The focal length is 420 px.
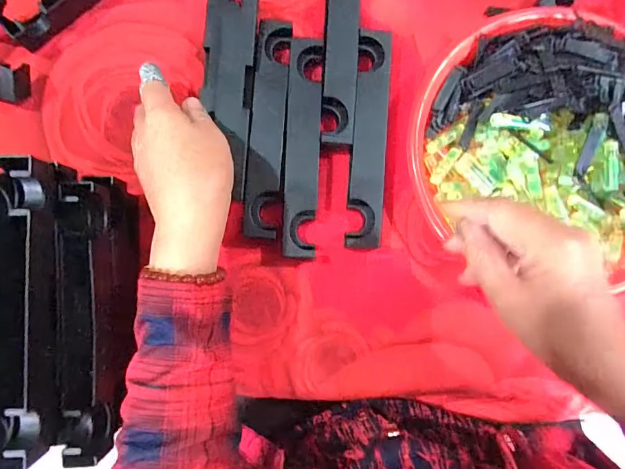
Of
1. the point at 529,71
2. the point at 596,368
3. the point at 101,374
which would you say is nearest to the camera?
the point at 596,368

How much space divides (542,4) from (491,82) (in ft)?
0.322

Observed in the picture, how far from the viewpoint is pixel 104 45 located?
40.6cm

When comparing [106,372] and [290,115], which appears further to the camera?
[290,115]

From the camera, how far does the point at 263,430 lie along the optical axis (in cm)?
40.6

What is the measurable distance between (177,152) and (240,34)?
147mm

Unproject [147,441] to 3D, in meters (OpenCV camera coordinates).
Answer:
(-0.101, 0.126, 0.255)

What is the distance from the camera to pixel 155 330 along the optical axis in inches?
10.33

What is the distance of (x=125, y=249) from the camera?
339mm

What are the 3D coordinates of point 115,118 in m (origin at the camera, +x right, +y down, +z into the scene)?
(-0.189, -0.111, 0.399)

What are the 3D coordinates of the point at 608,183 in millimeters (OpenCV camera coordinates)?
(250, -43, 357)

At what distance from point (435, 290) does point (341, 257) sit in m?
0.089

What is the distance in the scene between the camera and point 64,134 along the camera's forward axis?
391mm

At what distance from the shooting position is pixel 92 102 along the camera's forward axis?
1.311ft

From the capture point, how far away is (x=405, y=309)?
14.93 inches

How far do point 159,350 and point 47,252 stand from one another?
11.0 centimetres

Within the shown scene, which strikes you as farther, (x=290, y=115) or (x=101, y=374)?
(x=290, y=115)

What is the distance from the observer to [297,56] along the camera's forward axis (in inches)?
14.82

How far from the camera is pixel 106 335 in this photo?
0.315 m

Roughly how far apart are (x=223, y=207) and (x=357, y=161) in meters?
0.136

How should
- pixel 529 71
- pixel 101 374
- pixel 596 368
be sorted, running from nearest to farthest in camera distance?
pixel 596 368 → pixel 101 374 → pixel 529 71

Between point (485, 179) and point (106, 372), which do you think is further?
point (485, 179)

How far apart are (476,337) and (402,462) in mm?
135
